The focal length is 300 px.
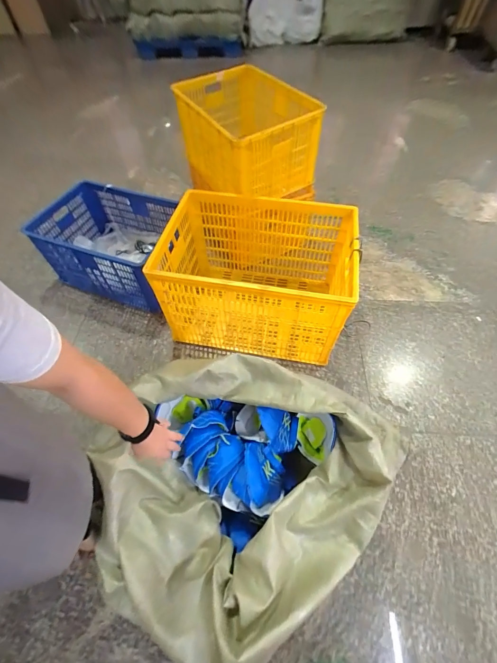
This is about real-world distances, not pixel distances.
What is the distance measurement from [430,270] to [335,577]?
1396 mm

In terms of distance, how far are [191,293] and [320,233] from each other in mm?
607

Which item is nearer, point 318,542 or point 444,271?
point 318,542

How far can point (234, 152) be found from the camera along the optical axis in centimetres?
111.9

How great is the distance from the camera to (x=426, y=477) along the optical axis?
3.233 ft

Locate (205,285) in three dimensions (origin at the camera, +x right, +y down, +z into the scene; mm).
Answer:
(-136, -145, 942)

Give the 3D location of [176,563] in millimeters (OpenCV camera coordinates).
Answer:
(-183, 589, 767)

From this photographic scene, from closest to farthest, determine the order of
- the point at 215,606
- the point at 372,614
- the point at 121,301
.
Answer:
1. the point at 215,606
2. the point at 372,614
3. the point at 121,301

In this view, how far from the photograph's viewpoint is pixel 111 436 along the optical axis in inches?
34.89

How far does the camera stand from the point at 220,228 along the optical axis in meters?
1.350

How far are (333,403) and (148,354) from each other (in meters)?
0.792

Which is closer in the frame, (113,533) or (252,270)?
(113,533)

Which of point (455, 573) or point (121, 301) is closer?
point (455, 573)

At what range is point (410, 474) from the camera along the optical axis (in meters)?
0.990

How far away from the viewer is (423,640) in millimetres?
782

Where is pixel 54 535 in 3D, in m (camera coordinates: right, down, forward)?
(-0.353, 0.370, 0.548)

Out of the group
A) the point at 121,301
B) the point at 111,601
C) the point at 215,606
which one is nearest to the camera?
the point at 215,606

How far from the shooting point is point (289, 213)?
1.204 m

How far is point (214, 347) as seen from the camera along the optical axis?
1.274 m

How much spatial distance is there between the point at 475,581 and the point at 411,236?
4.845 feet

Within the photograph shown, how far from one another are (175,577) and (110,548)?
6.91 inches

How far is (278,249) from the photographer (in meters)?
1.378

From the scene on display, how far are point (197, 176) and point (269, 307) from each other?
0.997 metres
